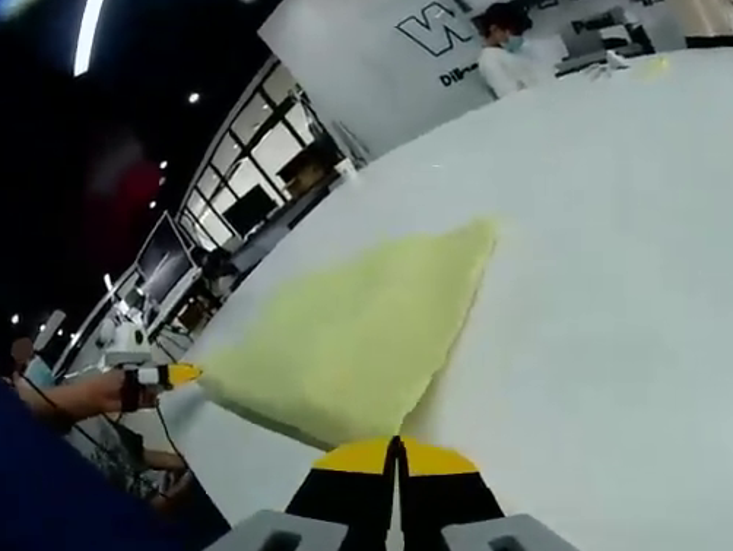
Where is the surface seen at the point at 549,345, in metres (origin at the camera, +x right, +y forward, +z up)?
(0.093, 0.135, -0.034)

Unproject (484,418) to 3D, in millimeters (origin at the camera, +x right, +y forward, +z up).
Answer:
(55, 128, -67)

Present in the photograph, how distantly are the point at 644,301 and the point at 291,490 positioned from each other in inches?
9.21

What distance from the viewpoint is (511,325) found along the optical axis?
0.162 m

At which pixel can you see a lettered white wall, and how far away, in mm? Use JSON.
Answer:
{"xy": [384, 50], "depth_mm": 2263}

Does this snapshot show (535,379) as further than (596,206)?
No

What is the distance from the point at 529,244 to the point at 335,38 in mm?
3068

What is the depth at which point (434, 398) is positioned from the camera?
0.155 metres

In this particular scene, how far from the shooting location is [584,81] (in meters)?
0.513

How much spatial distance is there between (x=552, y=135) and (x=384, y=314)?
35.3 cm

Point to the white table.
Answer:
[662,255]

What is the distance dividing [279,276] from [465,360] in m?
0.540

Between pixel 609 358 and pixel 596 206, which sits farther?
pixel 596 206

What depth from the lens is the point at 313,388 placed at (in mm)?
228

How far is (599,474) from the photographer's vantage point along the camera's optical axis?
72 mm

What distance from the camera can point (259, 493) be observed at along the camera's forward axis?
0.570ft

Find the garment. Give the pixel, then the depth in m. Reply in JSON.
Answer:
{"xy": [355, 335], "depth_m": 0.251}

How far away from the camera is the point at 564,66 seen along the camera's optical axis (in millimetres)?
988

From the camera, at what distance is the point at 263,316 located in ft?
1.542

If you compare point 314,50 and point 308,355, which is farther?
point 314,50
